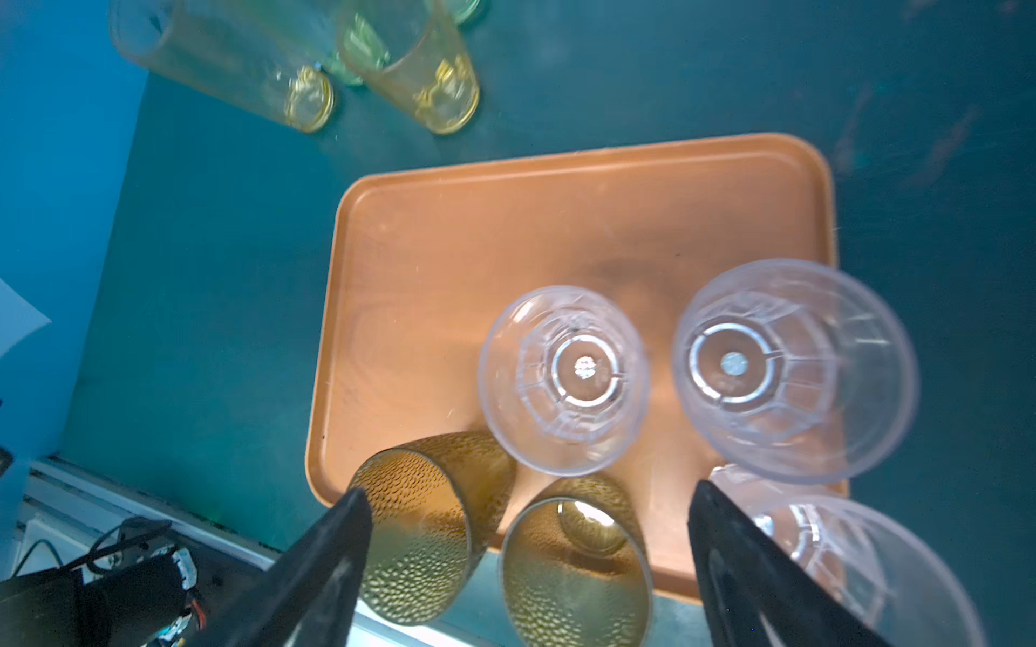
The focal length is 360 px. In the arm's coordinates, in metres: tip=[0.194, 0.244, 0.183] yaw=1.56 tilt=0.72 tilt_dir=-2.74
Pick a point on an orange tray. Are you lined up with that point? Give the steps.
Orange tray: pixel (631, 223)
Where the gripper would land if lowered straight down: (598, 419)
Gap right in the picture ≈ 0.029 m
Gap up in the picture ≈ 0.129 m
Picture right, in the arm's axes = (cos(yaw), sin(yaw)) = (cos(1.56), sin(1.56)) = (0.011, 1.000)
Picture up, in the arm's axes = (-sin(yaw), cos(yaw)) = (-1.000, 0.011)
Move = gap right × picture right + gap up × picture up = 0.029 × (0.011, 1.000) + 0.129 × (-1.000, 0.011) = (-0.129, 0.030) m
Goal = tip + move = (0.194, 0.244) + (-0.129, 0.030) = (0.065, 0.274) m
Distance to move = √((-0.129)² + 0.030²) = 0.132 m
Lined up (within 0.02 m)? 0.132 ≥ 0.02, so no
